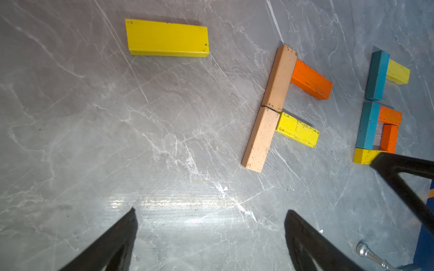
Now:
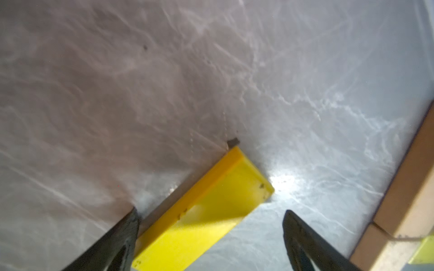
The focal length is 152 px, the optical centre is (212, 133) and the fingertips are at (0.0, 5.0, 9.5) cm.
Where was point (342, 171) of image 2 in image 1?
[245, 67]
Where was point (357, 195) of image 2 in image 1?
[253, 85]
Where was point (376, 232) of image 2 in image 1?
[261, 108]
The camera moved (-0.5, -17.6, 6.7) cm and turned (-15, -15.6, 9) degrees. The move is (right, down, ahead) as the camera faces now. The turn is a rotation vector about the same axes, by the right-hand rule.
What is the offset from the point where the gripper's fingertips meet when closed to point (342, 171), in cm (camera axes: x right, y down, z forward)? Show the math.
Same point in image 1: (245, 67)
Lens distortion: small
Corrected for the turn = (245, 67) rotated by (15, 15.6, -9) degrees = (285, -9)
Parallax in y = -9 - 171 = -180 px
Pixels from centre = -9 - 133 = -142 px
Depth = (focal length * move down - pixels from centre * move ahead) / parallax = (152 * (-17.6) - (-142) * 6.7) / (-180) = (-2675.2 - (-951.4)) / (-180) = -1723.8 / (-180) = 9.6 cm
Right of the camera = (x - centre x) * depth / focal length = (342 - 212) * 9.6 / 152 = 8.2 cm
Down from the camera = (y - centre y) * depth / focal length = (171 - 133) * 9.6 / 152 = 2.4 cm
From the fingertips = (right, down, depth) - fingertips = (8.2, 2.4, 9.6) - (0.0, 5.0, 9.5) = (8.2, -2.6, 0.1) cm
Is that point where the fingertips would close? no
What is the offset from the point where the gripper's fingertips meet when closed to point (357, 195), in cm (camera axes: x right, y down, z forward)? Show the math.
Same point in image 1: (253, 85)
Lens distortion: small
Corrected for the turn = (253, 85) rotated by (15, 15.6, -9) degrees = (298, 14)
Parallax in y = 14 - 195 = -181 px
Pixels from centre = 14 - 133 = -119 px
Depth = (focal length * move down - pixels from centre * move ahead) / parallax = (152 * (-17.6) - (-119) * 6.7) / (-181) = (-2675.2 - (-797.3)) / (-181) = -1877.9 / (-181) = 10.4 cm
Right of the camera: about 10.0 cm
Down from the camera: about 4.0 cm
From the fingertips = (right, down, depth) - fingertips = (10.0, 4.0, 10.4) - (0.0, 5.0, 9.5) = (10.0, -1.0, 0.9) cm
Is that point where the fingertips would close? no
